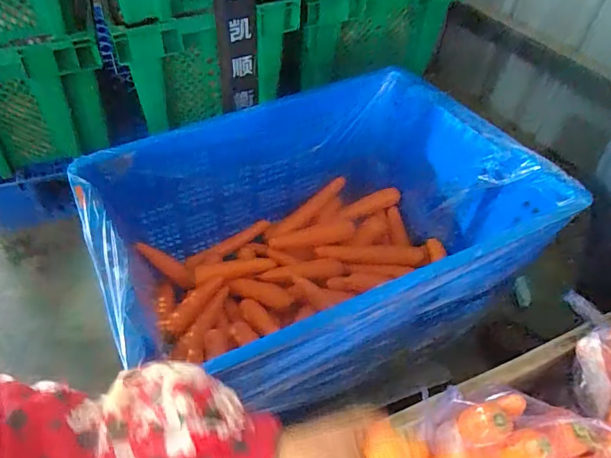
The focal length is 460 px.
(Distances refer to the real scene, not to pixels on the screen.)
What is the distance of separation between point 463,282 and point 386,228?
11.35 inches

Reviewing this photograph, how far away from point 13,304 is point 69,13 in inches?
23.51

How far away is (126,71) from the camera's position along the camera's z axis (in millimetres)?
1155

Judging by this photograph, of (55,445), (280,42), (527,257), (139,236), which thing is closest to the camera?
(55,445)

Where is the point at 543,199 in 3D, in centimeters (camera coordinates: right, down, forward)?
(29.6, -3.8, 63.0)

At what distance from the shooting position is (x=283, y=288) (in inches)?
31.55

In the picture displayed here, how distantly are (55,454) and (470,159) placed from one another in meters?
0.638

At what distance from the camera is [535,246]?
585 millimetres

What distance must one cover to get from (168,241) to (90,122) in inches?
12.36

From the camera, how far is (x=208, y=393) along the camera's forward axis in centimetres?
28.5

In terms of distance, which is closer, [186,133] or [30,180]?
[186,133]

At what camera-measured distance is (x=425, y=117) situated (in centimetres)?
77.7

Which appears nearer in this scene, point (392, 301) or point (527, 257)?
point (392, 301)

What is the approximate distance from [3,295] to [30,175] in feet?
0.867

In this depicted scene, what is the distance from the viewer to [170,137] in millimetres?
659

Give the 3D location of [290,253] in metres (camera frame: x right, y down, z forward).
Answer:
(-0.032, 0.044, 0.844)

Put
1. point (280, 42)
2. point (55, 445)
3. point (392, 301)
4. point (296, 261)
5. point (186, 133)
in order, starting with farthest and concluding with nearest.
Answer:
point (280, 42) > point (296, 261) > point (186, 133) > point (392, 301) > point (55, 445)

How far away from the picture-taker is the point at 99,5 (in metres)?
0.956

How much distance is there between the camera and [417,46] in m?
1.076

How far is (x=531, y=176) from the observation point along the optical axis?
63.6 centimetres

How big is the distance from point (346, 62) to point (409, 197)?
16.34 inches

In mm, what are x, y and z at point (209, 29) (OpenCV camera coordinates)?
(-177, -364, 814)

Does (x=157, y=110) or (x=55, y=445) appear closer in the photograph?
(x=55, y=445)
